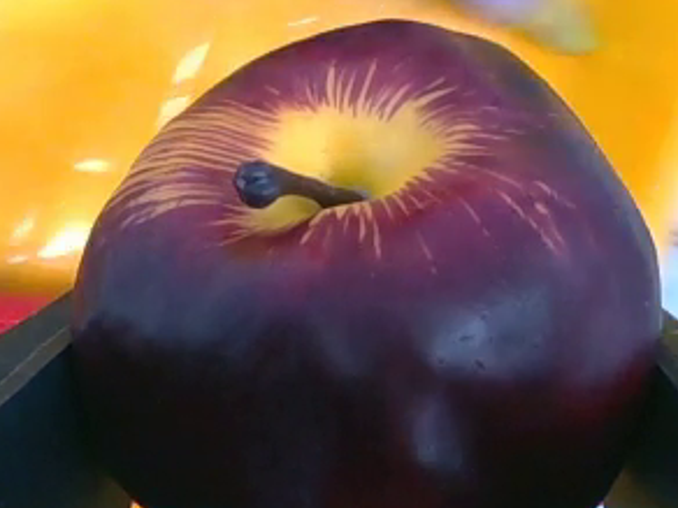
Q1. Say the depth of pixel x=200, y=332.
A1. 9.5 centimetres

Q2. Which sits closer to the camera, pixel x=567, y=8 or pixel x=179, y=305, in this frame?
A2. pixel x=179, y=305

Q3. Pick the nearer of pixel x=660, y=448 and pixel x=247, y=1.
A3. pixel x=660, y=448

